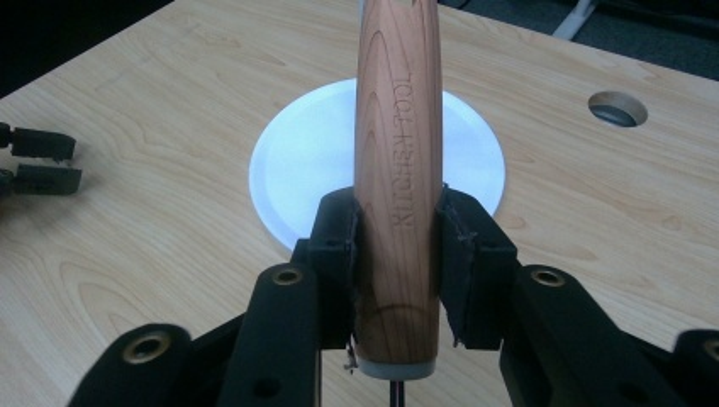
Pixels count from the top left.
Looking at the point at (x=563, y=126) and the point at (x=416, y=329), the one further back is the point at (x=563, y=126).
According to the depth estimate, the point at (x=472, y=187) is twenty-nine centimetres from the camera.
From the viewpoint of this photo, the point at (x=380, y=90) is nine centimetres away.
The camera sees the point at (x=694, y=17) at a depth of one hundred forty-one centimetres.
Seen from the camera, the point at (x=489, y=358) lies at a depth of twenty-two centimetres.
